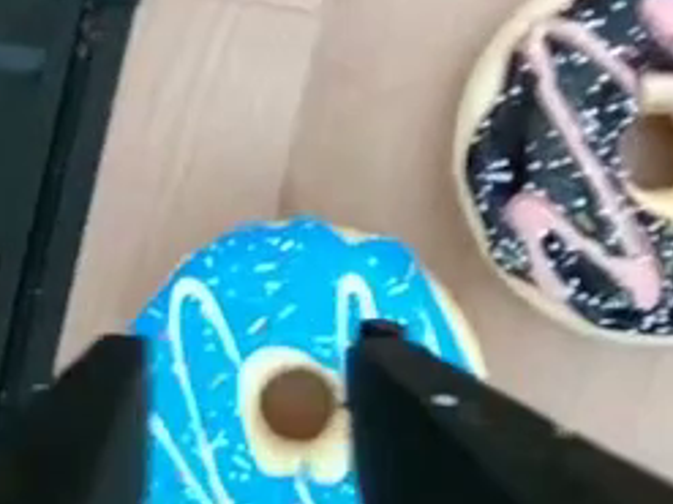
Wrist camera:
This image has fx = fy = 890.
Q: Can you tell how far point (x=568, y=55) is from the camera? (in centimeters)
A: Roughly 18.8 cm from the viewpoint.
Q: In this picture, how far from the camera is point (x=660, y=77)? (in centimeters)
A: Point (x=660, y=77) sits about 19.0 cm away.
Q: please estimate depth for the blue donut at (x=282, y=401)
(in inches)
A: Depth: 7.8 in.
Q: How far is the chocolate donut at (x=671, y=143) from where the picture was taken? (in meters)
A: About 0.206 m.
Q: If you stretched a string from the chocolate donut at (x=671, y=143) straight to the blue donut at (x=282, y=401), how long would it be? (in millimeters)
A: Roughly 101 mm.
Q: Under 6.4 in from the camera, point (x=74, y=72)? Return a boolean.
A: False
